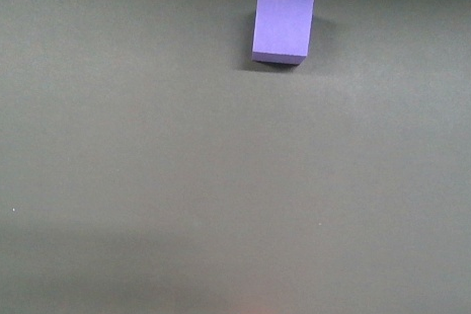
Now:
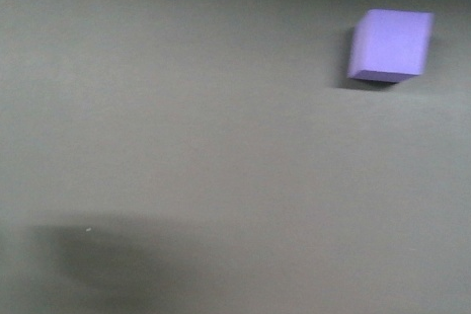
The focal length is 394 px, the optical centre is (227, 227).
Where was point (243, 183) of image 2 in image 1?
[157, 163]
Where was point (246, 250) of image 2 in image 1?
[164, 227]
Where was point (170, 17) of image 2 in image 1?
[79, 2]
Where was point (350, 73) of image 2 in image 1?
[252, 55]
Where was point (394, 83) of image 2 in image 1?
[295, 65]
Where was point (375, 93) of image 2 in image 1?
[277, 75]
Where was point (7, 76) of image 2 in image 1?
out of view
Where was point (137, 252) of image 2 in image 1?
[61, 231]
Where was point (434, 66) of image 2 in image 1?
[331, 48]
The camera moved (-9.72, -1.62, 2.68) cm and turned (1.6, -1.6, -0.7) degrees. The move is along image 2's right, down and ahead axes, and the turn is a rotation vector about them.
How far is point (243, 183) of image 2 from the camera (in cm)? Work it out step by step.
Match in image 1: (157, 163)
Lens distortion: small
Without the rotation = (157, 163) rotated by (-1.6, 1.6, 0.7) degrees = (169, 174)
Shift in x = 169 - 243 = -74 px
Pixels from centre = 169 - 227 = -58 px
Depth = (focal length · move right - pixels from centre · move ahead) / shift = (394 · (-9.72) - (-58) · 2.68) / (-74) = (-3829.68 - (-155.44)) / (-74) = -3674.24 / (-74) = 49.7 cm
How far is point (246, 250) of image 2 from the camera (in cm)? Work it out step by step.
Match in image 1: (164, 227)
Lens distortion: small
Without the rotation = (164, 227) rotated by (-1.6, 1.6, 0.7) degrees = (175, 237)
Shift in x = 175 - 246 = -71 px
Pixels from centre = 175 - 227 = -52 px
Depth = (focal length · move right - pixels from centre · move ahead) / shift = (394 · (-9.72) - (-52) · 2.68) / (-71) = (-3829.68 - (-139.36)) / (-71) = -3690.32 / (-71) = 52.0 cm
